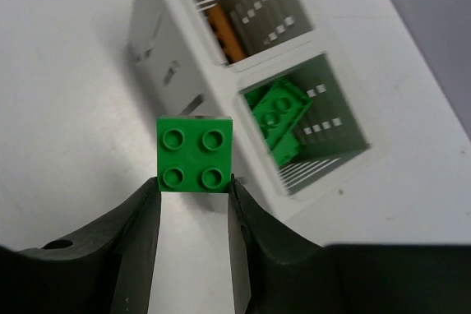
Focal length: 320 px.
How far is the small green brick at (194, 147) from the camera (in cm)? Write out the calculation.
Actual size: about 3.2 cm
Edges: (194, 117), (194, 191)
Size in pixels = 191 - 117 = 74 px
Distance from the camera = focal length * actual size / size in pixels = 320 * 3.2 / 74 = 13.8 cm
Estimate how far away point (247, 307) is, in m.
0.077
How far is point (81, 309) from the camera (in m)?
0.059
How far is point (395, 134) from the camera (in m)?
0.399
